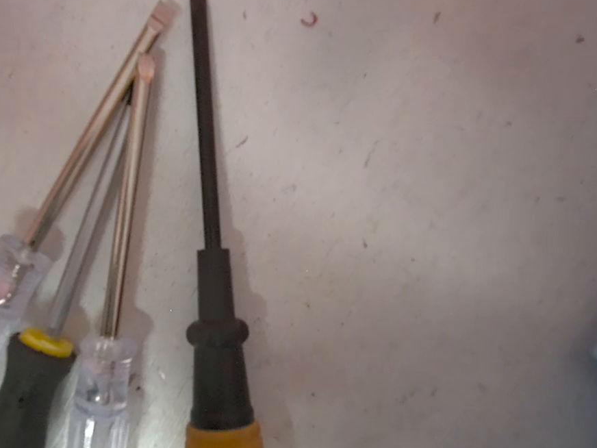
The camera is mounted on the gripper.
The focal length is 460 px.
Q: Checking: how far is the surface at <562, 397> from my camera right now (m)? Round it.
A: about 0.13 m
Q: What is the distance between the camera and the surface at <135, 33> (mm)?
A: about 126 mm
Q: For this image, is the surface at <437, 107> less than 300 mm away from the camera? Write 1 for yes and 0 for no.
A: 1
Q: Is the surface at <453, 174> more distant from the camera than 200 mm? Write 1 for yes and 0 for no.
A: 0
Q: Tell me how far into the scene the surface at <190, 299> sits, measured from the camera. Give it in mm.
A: about 124 mm
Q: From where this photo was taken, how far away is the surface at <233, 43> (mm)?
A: about 128 mm
